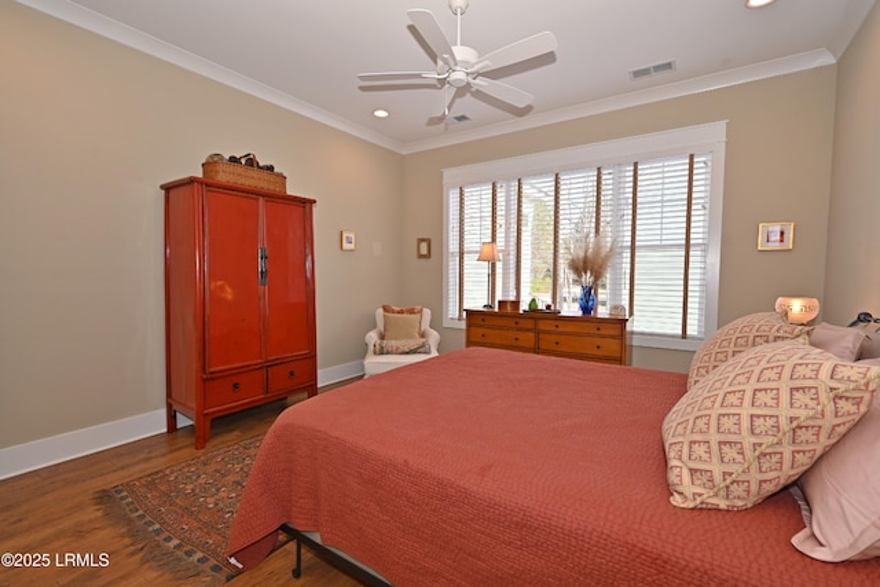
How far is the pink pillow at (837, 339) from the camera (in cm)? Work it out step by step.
Opposite edges: (809, 332), (861, 347)
True span: about 18.6 cm
Apparent span = sqrt((861 - 809)^2 + (347 - 332)^2) = 54 px
Focal length: about 400 px
Depth = focal length * true span / apparent span = 400 * 18.6 / 54 = 137.8 cm
